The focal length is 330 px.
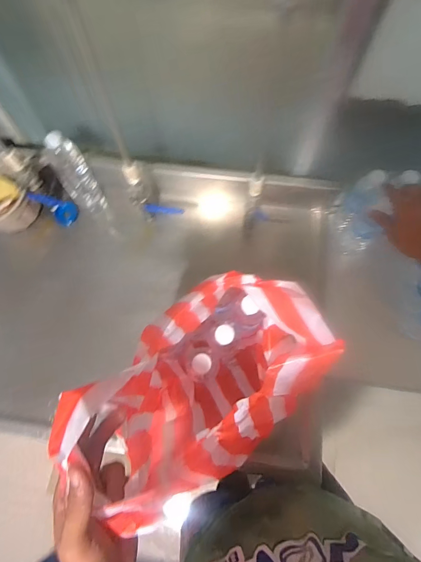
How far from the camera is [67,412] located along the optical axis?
32.7cm

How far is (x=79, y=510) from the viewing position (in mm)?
285

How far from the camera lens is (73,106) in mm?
770

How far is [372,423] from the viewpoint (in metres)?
1.494

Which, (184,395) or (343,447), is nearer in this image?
(184,395)

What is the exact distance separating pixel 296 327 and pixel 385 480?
139.8 centimetres

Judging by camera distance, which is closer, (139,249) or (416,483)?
(139,249)

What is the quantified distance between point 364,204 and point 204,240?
409 mm

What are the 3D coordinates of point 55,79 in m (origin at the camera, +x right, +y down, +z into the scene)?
(-0.337, -0.438, 0.717)

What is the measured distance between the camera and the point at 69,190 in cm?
79.5

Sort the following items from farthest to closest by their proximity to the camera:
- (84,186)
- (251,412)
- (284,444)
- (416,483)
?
(416,483)
(84,186)
(284,444)
(251,412)

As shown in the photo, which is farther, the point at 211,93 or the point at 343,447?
the point at 343,447

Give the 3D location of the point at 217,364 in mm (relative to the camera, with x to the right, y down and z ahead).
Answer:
(14, 178, 703)

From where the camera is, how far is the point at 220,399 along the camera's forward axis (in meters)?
0.674

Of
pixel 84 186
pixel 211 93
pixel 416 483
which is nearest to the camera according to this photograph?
pixel 84 186

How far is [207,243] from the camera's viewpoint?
93.0 centimetres

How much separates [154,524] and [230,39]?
1.042m

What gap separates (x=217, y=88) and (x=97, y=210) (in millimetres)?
495

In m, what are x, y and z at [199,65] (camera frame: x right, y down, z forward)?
(-0.030, -0.592, 0.906)

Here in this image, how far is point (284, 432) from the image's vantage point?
2.178 feet

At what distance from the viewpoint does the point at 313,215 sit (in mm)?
822

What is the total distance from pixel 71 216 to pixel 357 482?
1582 millimetres

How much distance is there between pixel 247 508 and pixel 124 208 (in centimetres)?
70.3
